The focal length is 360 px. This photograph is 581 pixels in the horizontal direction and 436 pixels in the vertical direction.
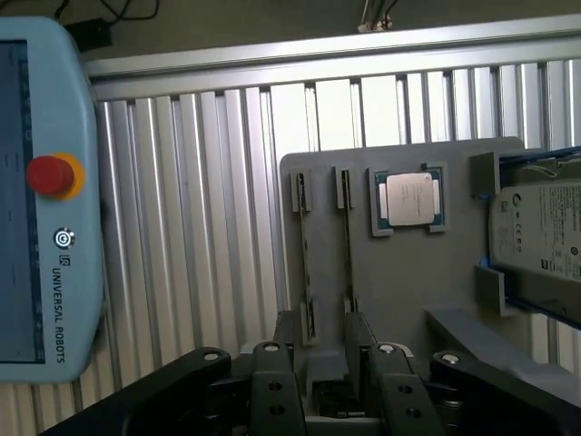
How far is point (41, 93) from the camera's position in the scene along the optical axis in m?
0.280

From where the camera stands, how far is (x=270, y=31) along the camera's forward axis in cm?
115.6

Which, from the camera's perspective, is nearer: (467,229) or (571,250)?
(571,250)

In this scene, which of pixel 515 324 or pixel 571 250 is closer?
pixel 571 250

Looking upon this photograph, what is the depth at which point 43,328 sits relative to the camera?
293 mm

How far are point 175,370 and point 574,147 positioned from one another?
24.7cm

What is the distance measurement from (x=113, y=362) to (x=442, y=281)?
0.311m

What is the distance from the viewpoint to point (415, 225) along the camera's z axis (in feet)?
1.010

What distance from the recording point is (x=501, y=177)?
27.7 centimetres

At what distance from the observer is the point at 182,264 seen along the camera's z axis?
327 mm

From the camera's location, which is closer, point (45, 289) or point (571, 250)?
point (571, 250)

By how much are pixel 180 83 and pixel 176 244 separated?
146 mm

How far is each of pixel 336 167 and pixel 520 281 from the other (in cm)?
16.2

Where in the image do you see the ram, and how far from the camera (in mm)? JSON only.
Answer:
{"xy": [347, 241], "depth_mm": 304}

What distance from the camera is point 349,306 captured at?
29.4 centimetres

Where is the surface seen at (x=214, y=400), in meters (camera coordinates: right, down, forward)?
(-0.021, 0.049, 0.098)

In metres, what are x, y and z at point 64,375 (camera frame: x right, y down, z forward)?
(-0.187, 0.128, 0.294)

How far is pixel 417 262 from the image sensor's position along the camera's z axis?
0.310 metres
